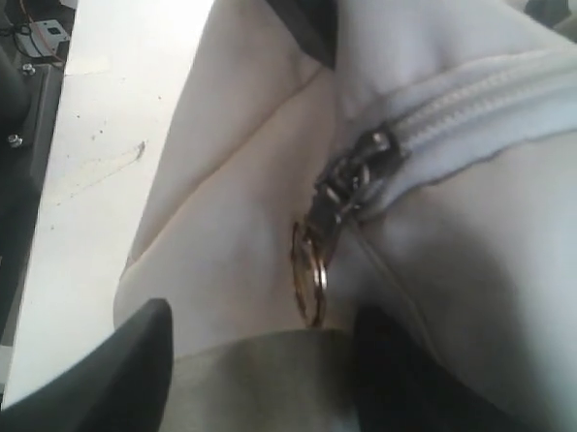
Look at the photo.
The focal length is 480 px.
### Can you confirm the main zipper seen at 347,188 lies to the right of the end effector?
yes

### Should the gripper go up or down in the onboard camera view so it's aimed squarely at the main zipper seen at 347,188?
up

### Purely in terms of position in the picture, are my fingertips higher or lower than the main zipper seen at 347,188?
lower

